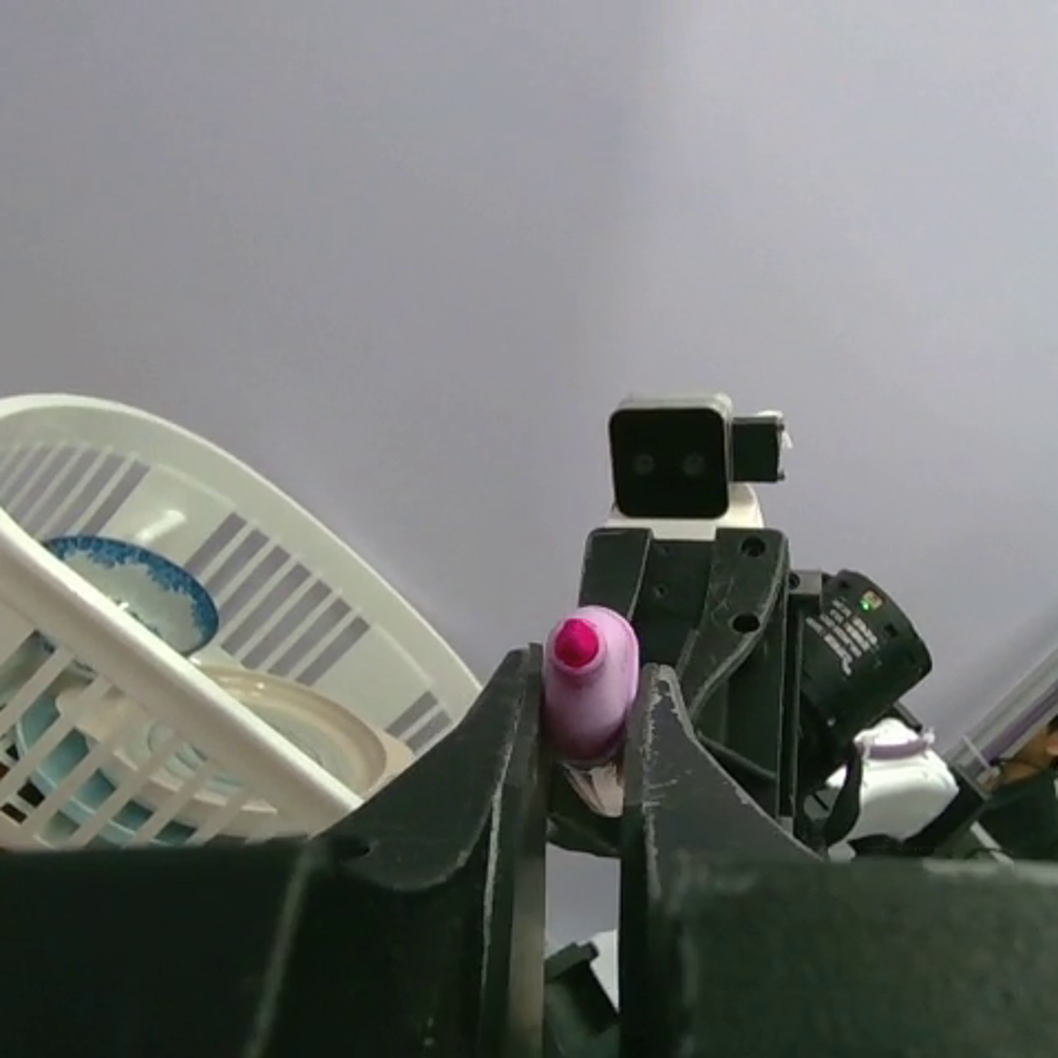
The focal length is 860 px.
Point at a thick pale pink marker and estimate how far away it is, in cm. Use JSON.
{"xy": [593, 650], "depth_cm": 11.8}
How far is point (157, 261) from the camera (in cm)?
66.9
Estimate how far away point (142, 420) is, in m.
0.592
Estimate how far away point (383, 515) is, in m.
0.725
